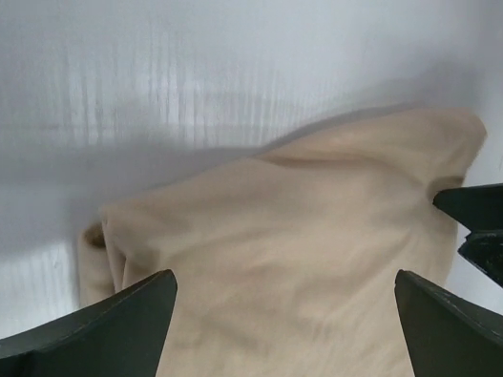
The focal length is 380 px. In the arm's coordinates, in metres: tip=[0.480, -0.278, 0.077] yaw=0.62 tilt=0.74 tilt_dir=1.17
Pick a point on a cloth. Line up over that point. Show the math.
Cloth: at (266, 286)
Spot straight below the gripper: (228, 235)
Gap right in the image ~ 0.018 m
Gap up in the image ~ -0.037 m
Image right, in the arm's axes = (cos(yaw), sin(yaw)) = (cos(0.62), sin(0.62)) = (0.814, 0.581)
Image up, in the arm's axes = (-sin(yaw), cos(yaw)) = (-0.581, 0.814)
Move = gap right * image right + gap up * image up = 0.018 * (0.814, 0.581) + (-0.037) * (-0.581, 0.814) = (0.036, -0.020) m
Goal = tip + move = (0.480, -0.278) + (0.036, -0.020) = (0.516, -0.298) m
Length of the move = sqrt(0.036**2 + (-0.020)**2) = 0.041 m
Lined up to begin with (within 0.02 m)? 0.041 >= 0.02, so no
